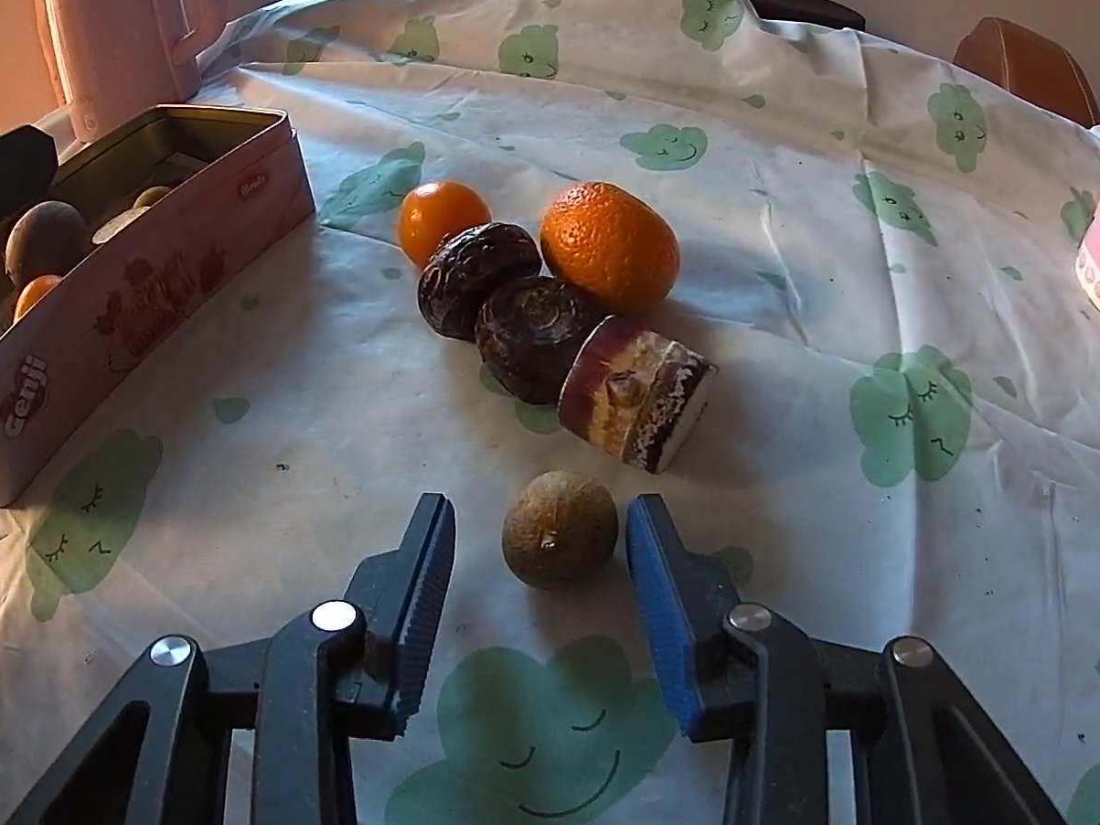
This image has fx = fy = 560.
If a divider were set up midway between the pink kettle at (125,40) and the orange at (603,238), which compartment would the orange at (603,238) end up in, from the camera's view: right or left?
right
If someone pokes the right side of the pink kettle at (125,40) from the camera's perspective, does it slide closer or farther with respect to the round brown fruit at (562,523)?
farther
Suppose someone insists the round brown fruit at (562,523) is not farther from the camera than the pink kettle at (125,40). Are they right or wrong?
right
